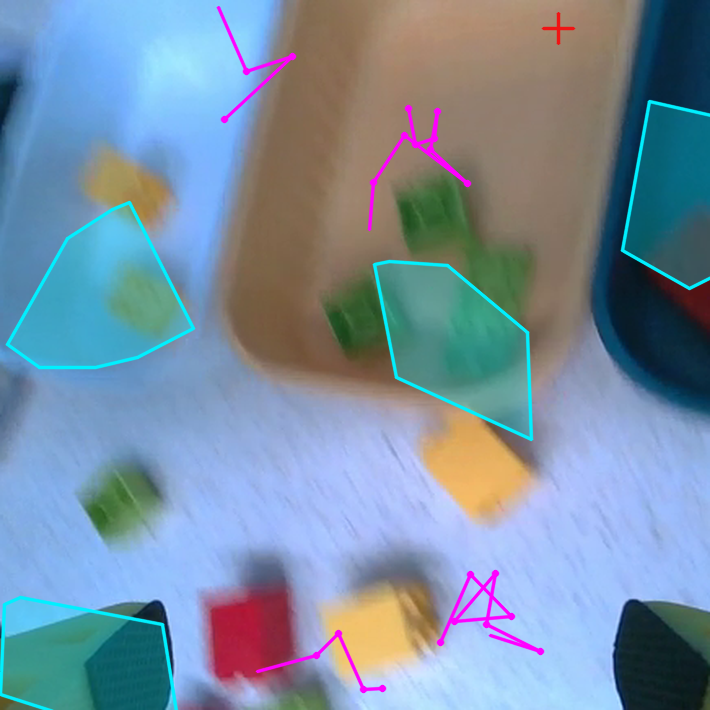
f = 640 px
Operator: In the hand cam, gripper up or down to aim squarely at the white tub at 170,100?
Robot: up
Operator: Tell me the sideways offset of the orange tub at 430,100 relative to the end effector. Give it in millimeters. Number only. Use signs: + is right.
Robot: 22
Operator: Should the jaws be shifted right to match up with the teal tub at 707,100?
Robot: yes
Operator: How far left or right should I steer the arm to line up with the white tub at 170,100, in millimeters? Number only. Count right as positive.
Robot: -142
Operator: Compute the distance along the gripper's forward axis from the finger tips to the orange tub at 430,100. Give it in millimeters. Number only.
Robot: 303
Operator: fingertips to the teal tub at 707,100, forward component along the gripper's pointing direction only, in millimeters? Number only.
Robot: 242
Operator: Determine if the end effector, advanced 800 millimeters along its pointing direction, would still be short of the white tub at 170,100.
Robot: no
